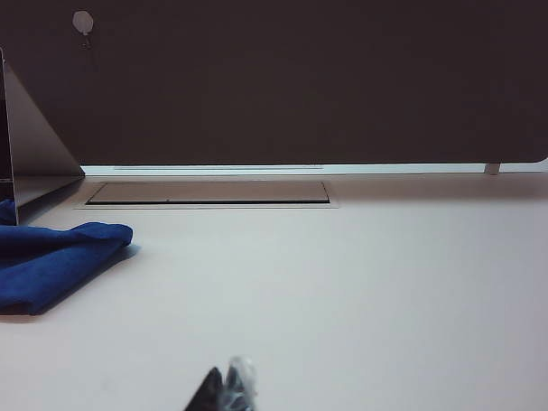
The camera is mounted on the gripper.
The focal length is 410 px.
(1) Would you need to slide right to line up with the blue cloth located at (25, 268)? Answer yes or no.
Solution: No.
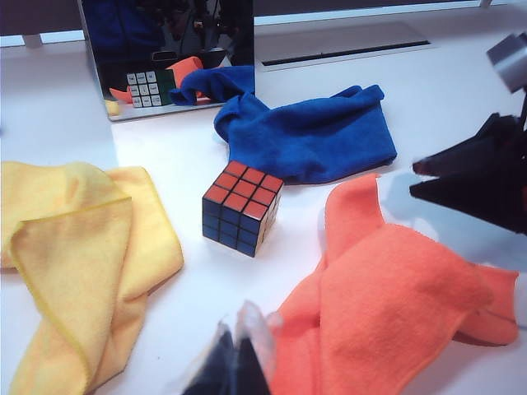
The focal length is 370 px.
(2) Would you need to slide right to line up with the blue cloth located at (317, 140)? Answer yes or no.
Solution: Yes.
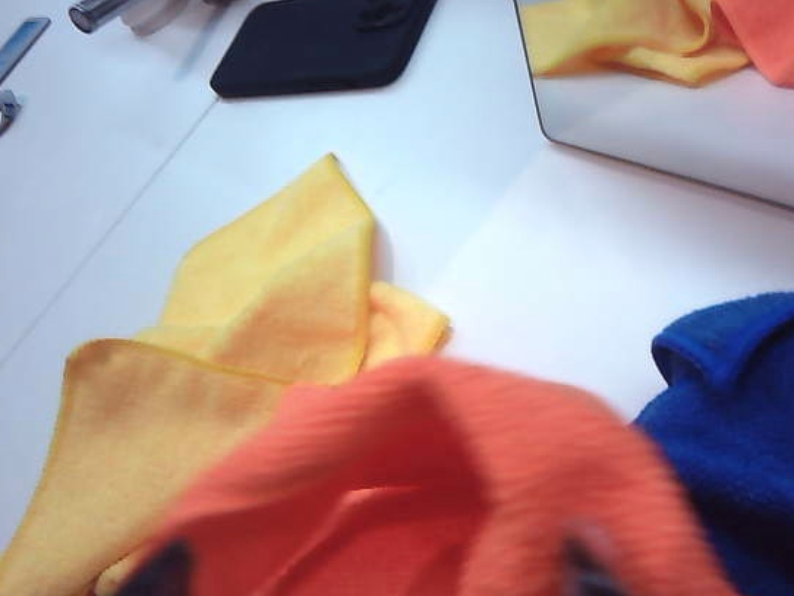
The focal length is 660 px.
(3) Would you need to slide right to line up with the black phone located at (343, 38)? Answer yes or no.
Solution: No.
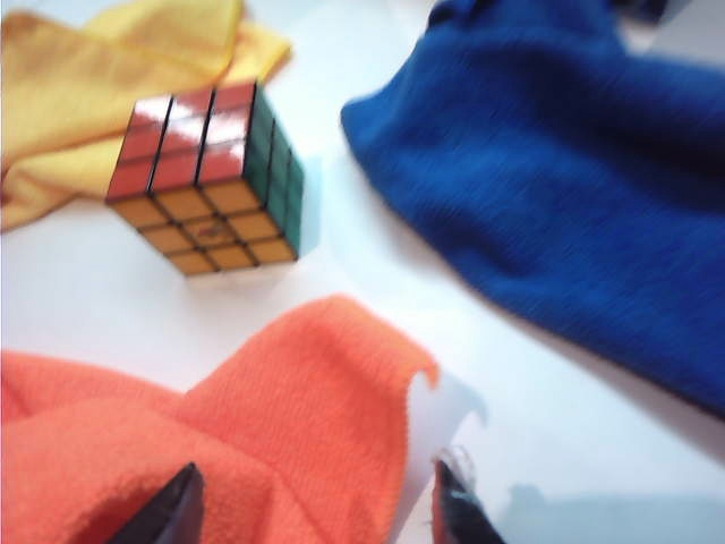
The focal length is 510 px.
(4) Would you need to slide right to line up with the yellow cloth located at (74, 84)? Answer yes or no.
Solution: No.
